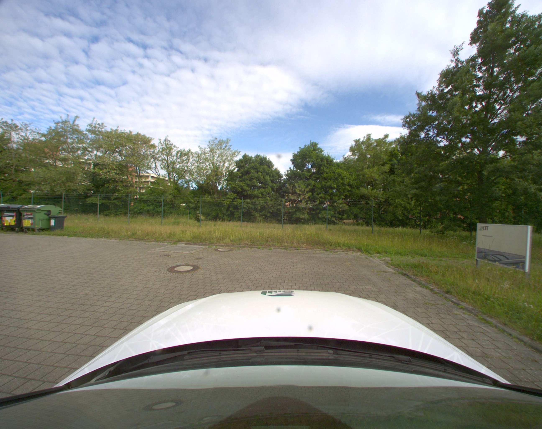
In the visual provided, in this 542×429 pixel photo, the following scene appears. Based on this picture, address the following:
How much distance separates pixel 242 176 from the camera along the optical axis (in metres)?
28.5

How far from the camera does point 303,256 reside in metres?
7.09

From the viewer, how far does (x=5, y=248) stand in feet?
22.2

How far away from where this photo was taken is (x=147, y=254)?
6720 mm

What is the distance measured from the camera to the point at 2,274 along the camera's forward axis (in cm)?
440

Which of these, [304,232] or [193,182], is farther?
[193,182]

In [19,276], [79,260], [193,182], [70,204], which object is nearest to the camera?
[19,276]

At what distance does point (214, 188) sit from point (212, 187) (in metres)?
3.27

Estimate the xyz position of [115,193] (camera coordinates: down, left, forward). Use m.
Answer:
(-2.61, 21.80, 27.74)

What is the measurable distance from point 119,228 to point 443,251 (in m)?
17.1

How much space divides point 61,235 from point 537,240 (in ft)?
76.0

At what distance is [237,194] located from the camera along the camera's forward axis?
28.5 metres

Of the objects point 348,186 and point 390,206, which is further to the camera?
point 390,206

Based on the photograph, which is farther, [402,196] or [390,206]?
[390,206]

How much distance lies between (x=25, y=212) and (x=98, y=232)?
3.91m

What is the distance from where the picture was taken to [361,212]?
2451 cm

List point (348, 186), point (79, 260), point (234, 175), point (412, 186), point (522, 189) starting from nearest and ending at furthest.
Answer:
point (79, 260) < point (522, 189) < point (412, 186) < point (348, 186) < point (234, 175)

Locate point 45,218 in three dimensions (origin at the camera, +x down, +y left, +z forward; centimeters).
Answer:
(27, 1179, 1043)

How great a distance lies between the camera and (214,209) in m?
28.2

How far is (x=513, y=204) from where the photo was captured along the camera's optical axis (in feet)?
31.8

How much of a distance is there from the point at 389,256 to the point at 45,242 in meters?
13.3

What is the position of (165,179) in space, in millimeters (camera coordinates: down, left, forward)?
(-4855, 15767, 29378)

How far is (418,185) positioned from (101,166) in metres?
39.4
